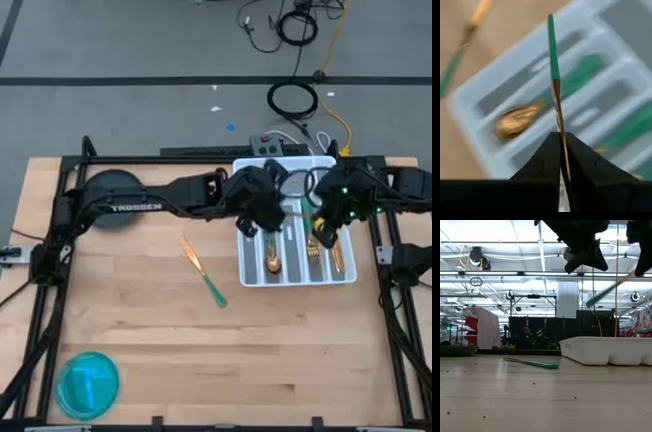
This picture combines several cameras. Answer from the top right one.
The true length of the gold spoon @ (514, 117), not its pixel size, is 9.2 cm.
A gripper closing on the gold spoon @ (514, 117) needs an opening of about 3.8 cm.
